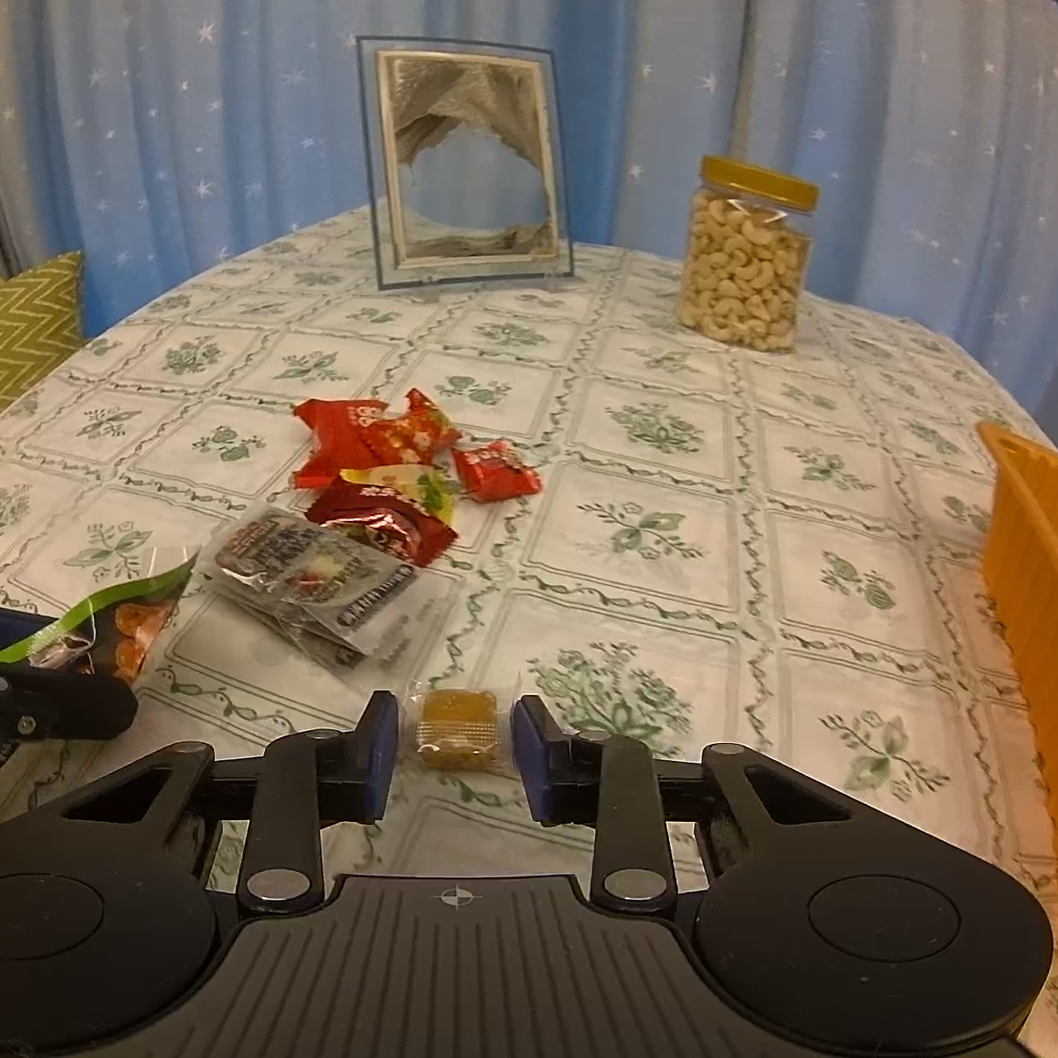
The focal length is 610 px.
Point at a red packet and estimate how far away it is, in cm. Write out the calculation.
Position in the image: (423, 431)
Edge pixels: (395, 418), (430, 462)
Size in the image = √((430 − 395)² + (462 − 418)²) = 56 px
True size ≈ 2.5 cm
Depth = focal length × true size ÷ size in the image = 610 × 2.5 ÷ 56 = 27.2 cm
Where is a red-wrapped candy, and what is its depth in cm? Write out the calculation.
Position in the image: (491, 472)
Edge pixels: (459, 478), (525, 464)
Size in the image = √((525 − 459)² + (478 − 464)²) = 67 px
True size ≈ 2.9 cm
Depth = focal length × true size ÷ size in the image = 610 × 2.9 ÷ 67 = 26.4 cm
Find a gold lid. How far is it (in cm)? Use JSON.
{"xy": [784, 189], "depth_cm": 32.5}
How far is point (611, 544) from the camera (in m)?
0.236
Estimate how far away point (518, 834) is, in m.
0.150
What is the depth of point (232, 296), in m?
0.463
